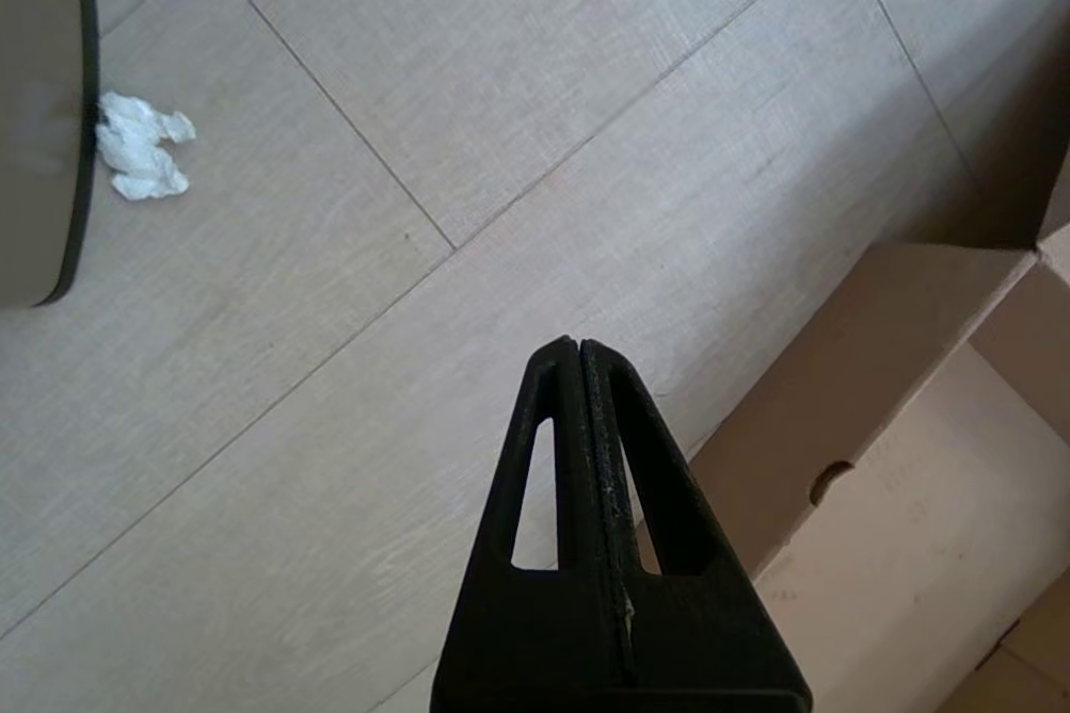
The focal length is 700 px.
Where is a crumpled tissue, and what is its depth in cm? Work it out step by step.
Position in the image: (141, 147)
Opposite edges: (135, 200), (149, 103)
Apparent size = √((149 − 135)² + (200 − 103)²) = 98 px
True size ≈ 5.6 cm
Distance = focal length × true size / apparent size = 700 × 5.6 / 98 = 40.0 cm
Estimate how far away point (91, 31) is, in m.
0.384
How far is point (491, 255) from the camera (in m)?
0.452
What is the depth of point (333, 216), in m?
0.433
